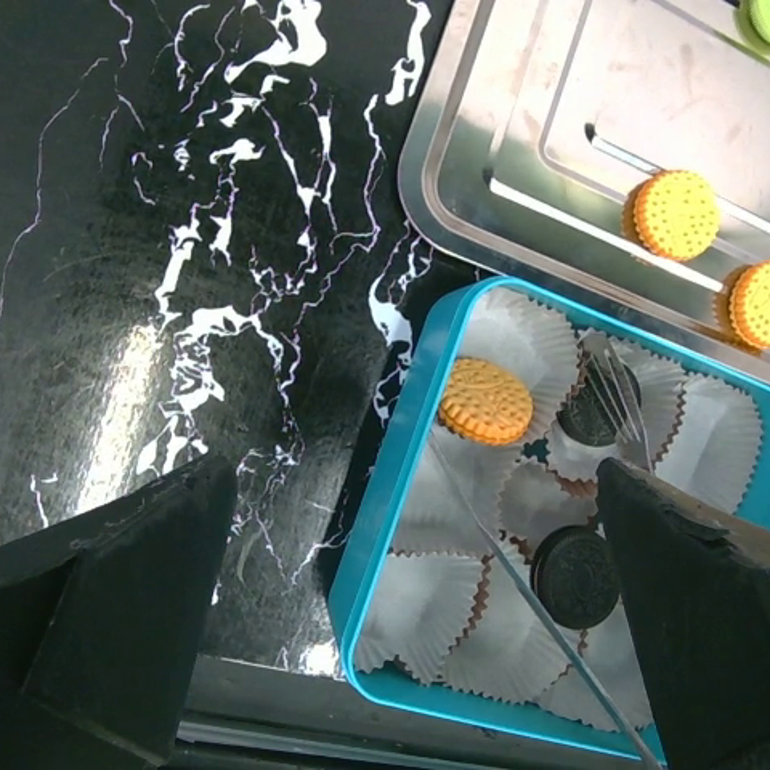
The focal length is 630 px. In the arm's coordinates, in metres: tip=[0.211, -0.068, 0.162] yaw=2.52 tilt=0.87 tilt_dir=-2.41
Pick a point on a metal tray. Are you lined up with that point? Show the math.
Metal tray: at (559, 103)
Spot straight below the gripper: (339, 421)
Offset right in the image: about 0.109 m
Offset up in the image: about 0.164 m
Image right, in the arm's axes = (cos(yaw), sin(yaw)) = (cos(2.52), sin(2.52)) = (-0.813, 0.582)
Image up, in the arm's axes = (-sin(yaw), cos(yaw)) = (-0.582, -0.813)
Move = offset right * image right + offset up * image up = 0.109 * (-0.813, 0.582) + 0.164 * (-0.582, -0.813) = (-0.184, -0.070) m
Goal = tip + move = (0.211, -0.068) + (-0.184, -0.070) = (0.027, -0.138) m
Distance to move = sqrt((-0.184)^2 + (-0.070)^2) = 0.197 m
Lined up (within 0.02 m)? 0.197 >= 0.02, so no
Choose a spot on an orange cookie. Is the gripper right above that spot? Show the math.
Orange cookie: at (483, 405)
Spot straight below the gripper: (339, 421)
Offset right in the image: about 0.060 m
Offset up in the image: about 0.010 m
Image right, in the arm's axes = (cos(yaw), sin(yaw)) = (cos(2.52), sin(2.52)) = (-0.813, 0.582)
Image up, in the arm's axes = (-sin(yaw), cos(yaw)) = (-0.582, -0.813)
Move = offset right * image right + offset up * image up = 0.060 * (-0.813, 0.582) + 0.010 * (-0.582, -0.813) = (-0.055, 0.027) m
Goal = tip + move = (0.211, -0.068) + (-0.055, 0.027) = (0.156, -0.041) m
Distance to move = sqrt((-0.055)^2 + 0.027^2) = 0.061 m
Lined up (within 0.02 m)? 0.061 >= 0.02, so no
